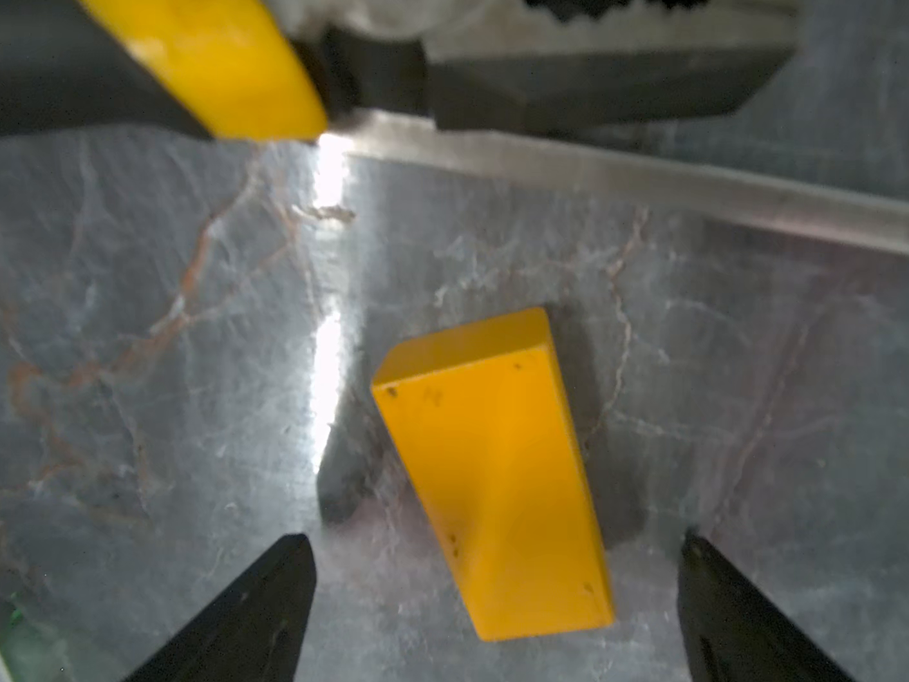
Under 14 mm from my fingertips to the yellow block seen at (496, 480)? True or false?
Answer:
false
